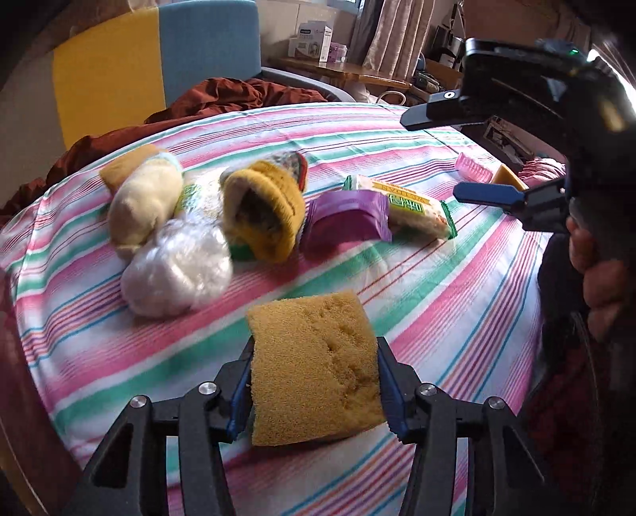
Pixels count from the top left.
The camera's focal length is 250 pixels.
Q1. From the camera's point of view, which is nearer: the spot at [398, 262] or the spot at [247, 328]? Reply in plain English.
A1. Closer: the spot at [247, 328]

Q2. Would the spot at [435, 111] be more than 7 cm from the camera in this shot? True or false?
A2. True.

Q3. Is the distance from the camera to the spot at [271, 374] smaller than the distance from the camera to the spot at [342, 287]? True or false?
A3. True.

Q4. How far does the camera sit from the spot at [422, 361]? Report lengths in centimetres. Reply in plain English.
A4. Somewhere near 13.5 cm.

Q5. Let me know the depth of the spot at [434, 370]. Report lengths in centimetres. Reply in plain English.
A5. Looks like 13.2 cm.

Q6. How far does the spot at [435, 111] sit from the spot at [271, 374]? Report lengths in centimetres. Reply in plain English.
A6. I'd say 14.5 cm.

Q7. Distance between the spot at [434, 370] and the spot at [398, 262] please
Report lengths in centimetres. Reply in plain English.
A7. About 8.6 cm apart.

